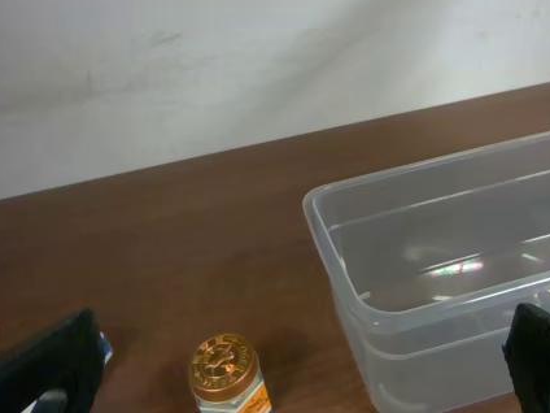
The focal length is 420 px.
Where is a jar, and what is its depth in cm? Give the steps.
Position in the image: (227, 372)
Edges: (190, 389), (260, 368)
Apparent size = sqrt((260 - 190)**2 + (389 - 368)**2) = 73 px
Physical size ~ 4.0 cm
Depth = focal length * physical size / apparent size = 420 * 4.0 / 73 = 23.0 cm
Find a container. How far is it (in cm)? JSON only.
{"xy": [437, 182], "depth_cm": 31.3}
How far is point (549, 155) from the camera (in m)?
0.325
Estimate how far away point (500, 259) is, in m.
0.352
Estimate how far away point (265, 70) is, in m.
0.590
